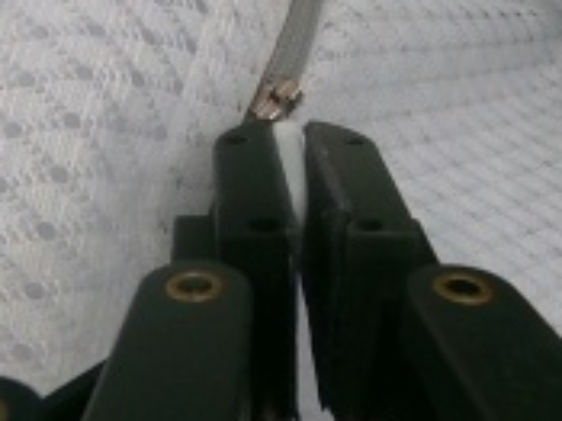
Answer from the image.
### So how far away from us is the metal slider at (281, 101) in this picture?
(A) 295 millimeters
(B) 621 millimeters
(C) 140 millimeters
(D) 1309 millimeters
C

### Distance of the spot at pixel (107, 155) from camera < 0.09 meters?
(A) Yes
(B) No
B

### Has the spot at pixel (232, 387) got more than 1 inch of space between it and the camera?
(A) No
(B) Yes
B

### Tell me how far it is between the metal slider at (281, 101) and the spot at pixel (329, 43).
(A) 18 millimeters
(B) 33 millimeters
A

